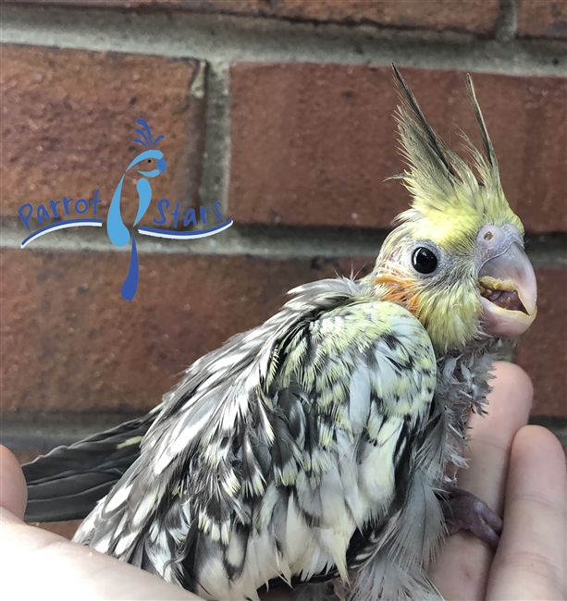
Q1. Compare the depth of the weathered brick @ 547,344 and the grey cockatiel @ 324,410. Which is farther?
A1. the weathered brick

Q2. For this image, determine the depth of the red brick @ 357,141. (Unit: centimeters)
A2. about 29.6 cm

